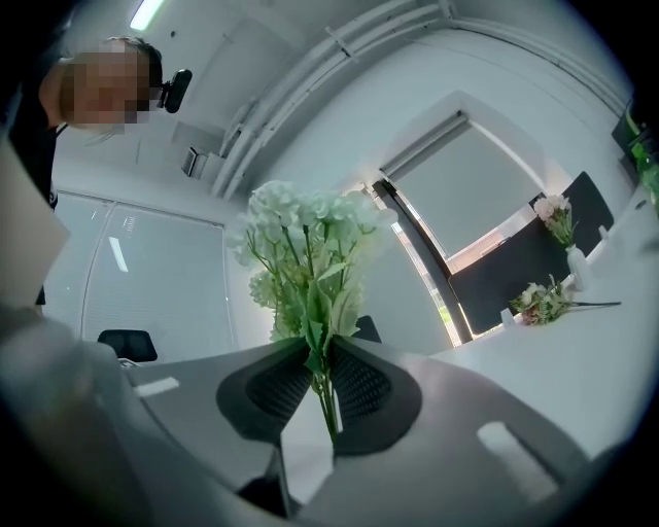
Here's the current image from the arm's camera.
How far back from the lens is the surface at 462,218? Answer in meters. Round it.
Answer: 0.60 m.
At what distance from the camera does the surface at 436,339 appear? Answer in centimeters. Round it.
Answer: 59 cm.
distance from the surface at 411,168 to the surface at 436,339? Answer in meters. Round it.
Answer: I get 0.93 m.
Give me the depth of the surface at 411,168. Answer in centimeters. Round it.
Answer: 78 cm from the camera.
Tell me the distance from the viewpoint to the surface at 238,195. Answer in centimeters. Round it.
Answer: I'd say 183 cm.
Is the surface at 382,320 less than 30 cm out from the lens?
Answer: nope
